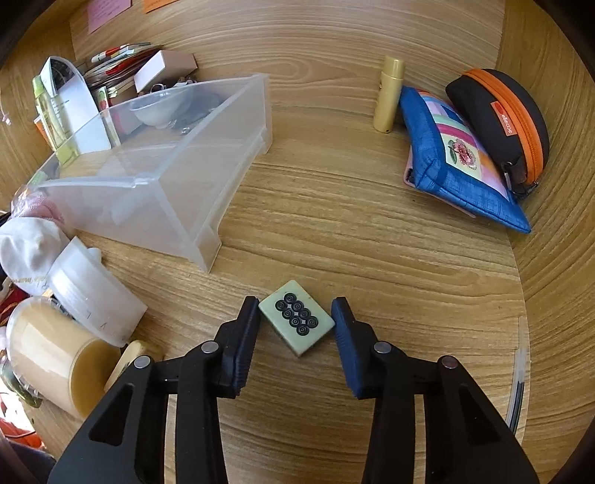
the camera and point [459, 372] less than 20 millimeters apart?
no
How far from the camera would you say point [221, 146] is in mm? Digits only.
129
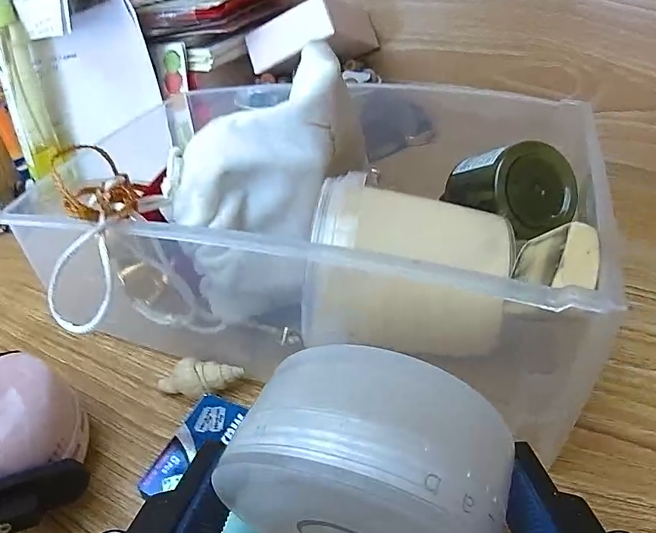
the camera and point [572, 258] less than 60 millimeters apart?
no
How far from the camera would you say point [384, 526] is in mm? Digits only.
76
